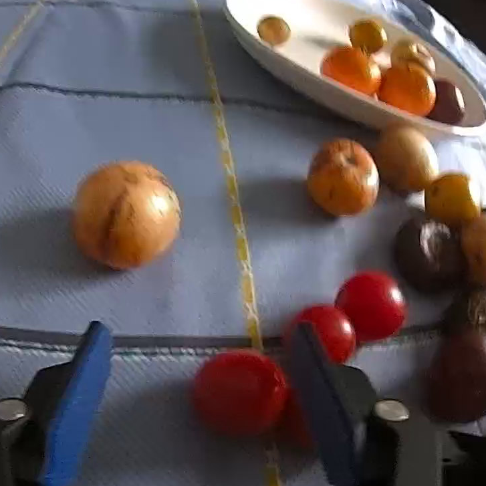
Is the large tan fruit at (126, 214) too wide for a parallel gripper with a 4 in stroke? no
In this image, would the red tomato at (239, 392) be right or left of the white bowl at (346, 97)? left
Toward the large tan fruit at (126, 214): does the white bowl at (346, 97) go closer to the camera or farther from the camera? closer
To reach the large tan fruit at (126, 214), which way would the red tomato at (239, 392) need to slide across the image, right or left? left
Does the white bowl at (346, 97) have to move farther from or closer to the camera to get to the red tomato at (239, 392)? closer
